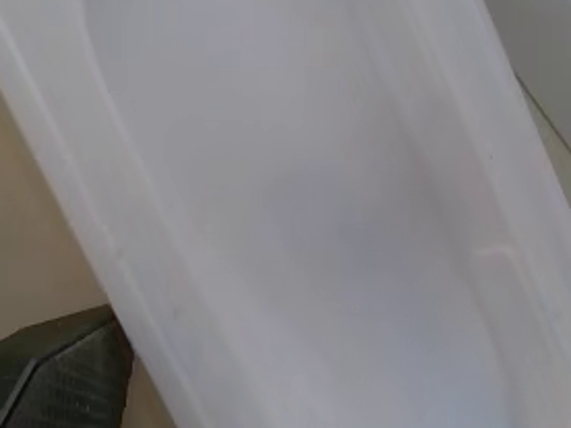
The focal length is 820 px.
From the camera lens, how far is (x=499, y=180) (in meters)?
0.143

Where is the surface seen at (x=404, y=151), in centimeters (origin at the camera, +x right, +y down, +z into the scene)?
(2.0, -1.0, 13.9)

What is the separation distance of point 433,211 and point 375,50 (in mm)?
29

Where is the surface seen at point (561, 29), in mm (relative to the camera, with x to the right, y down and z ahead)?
(53, -35, 156)

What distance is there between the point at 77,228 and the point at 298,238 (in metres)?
0.036

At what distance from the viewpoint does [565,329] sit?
144 millimetres

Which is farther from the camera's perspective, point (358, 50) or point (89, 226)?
point (358, 50)

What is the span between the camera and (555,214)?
0.148 meters

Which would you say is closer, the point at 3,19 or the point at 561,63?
the point at 3,19

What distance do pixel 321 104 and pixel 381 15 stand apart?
0.071 feet

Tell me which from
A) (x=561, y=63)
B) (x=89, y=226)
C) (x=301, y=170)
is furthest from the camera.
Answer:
(x=561, y=63)

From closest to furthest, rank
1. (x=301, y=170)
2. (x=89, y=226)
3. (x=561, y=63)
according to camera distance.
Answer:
(x=89, y=226) < (x=301, y=170) < (x=561, y=63)

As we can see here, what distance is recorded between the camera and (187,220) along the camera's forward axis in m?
0.107

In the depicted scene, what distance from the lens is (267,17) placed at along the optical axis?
0.127 m

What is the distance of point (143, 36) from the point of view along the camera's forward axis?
11.1 centimetres

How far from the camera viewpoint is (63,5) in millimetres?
99

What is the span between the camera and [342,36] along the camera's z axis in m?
0.136

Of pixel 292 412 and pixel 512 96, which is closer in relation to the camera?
pixel 292 412

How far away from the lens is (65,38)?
0.099 meters

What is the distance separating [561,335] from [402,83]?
0.053 metres

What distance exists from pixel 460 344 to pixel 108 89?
0.236 ft

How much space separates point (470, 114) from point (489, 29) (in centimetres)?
1.8

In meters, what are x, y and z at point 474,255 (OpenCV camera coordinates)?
(0.034, 0.007, 0.142)
